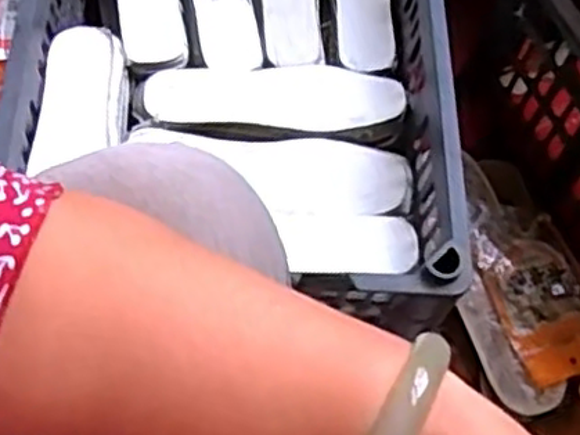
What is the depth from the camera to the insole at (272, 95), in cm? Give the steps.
Opposite edges: (140, 100), (406, 100)
Physical size across the view ≈ 23.2 cm
Apparent size = 406 − 140 = 266 px
Focal length ≈ 830 px
Depth = focal length × physical size / apparent size = 830 × 23.2 / 266 = 72.4 cm
